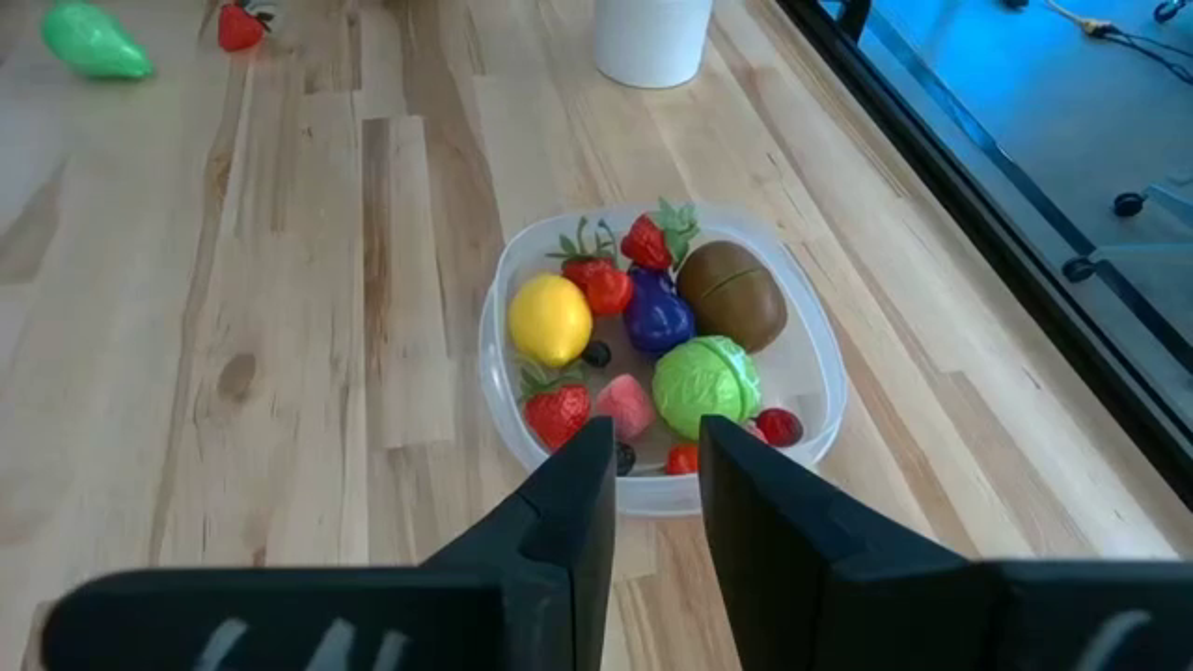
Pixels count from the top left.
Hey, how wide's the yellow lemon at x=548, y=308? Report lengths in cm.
Roughly 4.4 cm.
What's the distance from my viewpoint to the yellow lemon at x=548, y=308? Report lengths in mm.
About 305 mm.
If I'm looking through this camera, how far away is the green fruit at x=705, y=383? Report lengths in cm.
Its depth is about 28.7 cm.
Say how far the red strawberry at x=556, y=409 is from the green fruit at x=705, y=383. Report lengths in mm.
The distance is about 72 mm.
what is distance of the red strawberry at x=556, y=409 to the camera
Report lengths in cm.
Looks like 28.9 cm.
